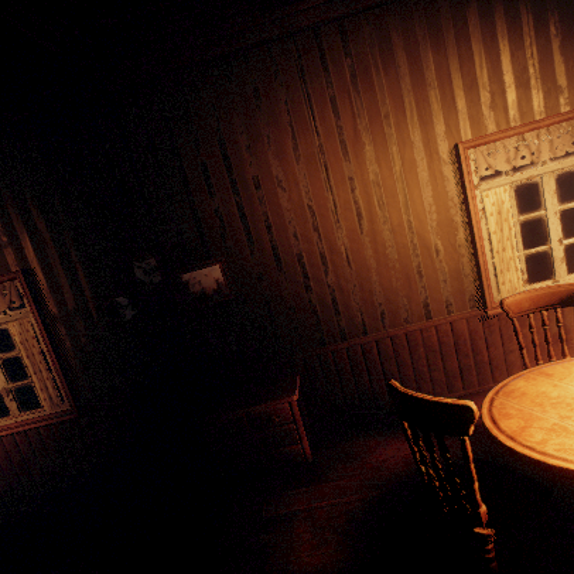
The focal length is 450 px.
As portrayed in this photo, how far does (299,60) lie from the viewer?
435 centimetres

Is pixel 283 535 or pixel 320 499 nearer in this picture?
pixel 283 535

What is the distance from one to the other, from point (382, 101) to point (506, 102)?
113 centimetres

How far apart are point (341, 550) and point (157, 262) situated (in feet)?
10.4

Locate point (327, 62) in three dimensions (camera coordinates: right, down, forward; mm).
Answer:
(373, -2006, 4344)

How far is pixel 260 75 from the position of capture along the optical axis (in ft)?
14.4

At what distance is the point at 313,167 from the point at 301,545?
10.8 feet

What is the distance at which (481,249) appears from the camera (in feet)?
14.4

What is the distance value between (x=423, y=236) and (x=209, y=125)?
2.31m

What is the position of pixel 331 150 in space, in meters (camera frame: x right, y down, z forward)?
(0.43, -1.27, 4.44)

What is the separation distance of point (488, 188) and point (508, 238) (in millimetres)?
511

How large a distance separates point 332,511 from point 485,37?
4257 millimetres

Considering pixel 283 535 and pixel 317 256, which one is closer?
pixel 283 535

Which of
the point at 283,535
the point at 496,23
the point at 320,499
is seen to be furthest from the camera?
the point at 496,23

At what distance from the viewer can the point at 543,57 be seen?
4.23 metres

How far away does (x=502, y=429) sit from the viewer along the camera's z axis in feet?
7.77

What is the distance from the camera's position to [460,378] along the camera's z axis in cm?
462

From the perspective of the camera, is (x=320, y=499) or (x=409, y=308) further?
(x=409, y=308)

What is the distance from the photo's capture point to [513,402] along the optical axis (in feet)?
8.61

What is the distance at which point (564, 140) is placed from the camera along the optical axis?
4.25 metres

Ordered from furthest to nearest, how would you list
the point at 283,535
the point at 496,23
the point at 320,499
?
the point at 496,23, the point at 320,499, the point at 283,535

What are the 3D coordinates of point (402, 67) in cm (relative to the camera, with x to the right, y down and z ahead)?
(105, -196, 431)

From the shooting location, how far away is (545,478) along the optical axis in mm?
3037
